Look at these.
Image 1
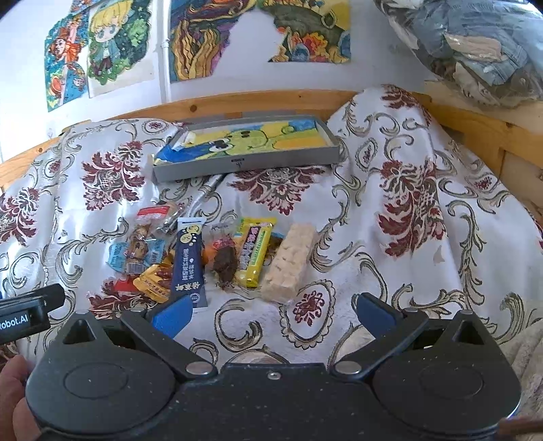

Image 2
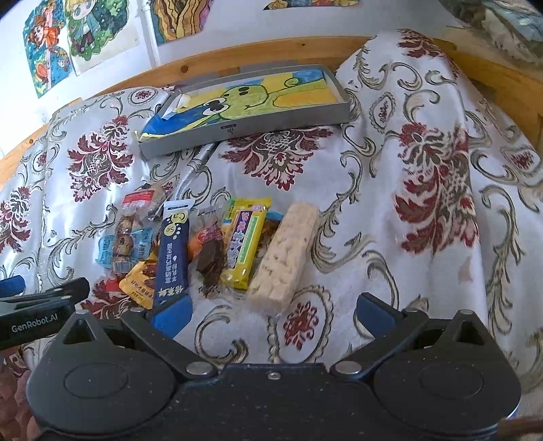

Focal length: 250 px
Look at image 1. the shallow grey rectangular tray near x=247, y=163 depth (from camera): 438 millimetres
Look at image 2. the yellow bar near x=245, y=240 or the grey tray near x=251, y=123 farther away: the grey tray
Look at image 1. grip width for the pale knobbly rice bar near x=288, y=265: 41 millimetres
